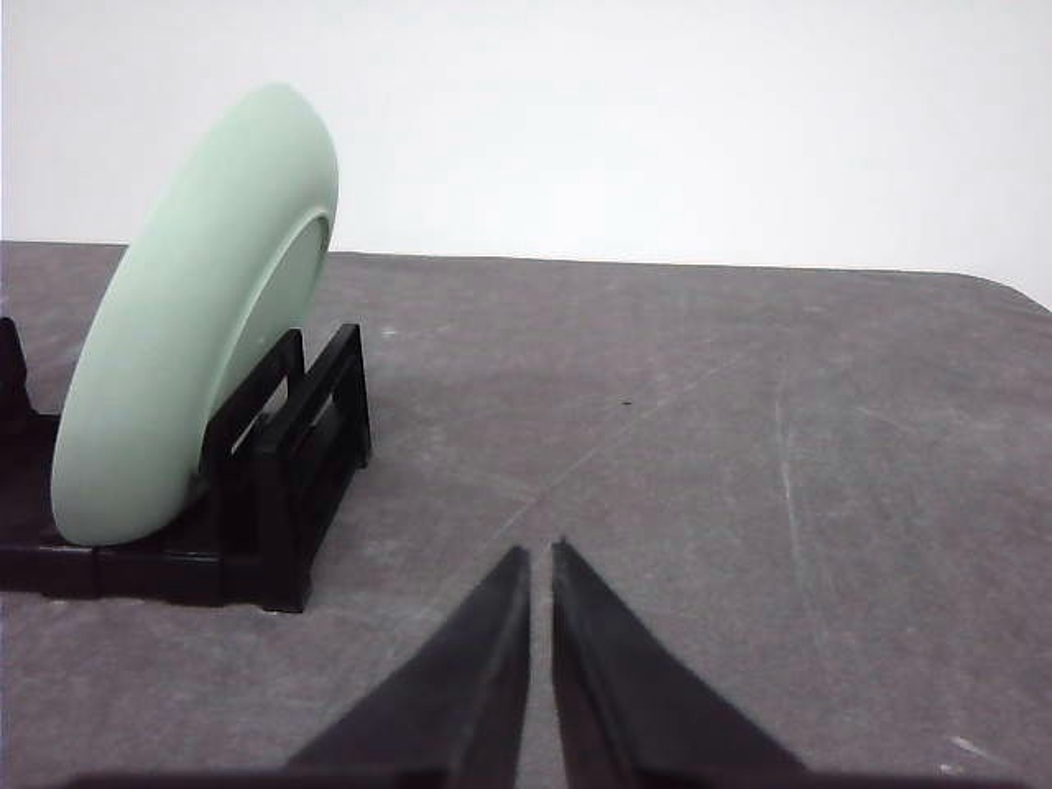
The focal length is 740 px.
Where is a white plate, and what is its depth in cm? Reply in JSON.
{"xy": [221, 270], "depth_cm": 23.4}
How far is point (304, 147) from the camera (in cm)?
27.0
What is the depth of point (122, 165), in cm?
69.9
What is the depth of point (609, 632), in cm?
9.3
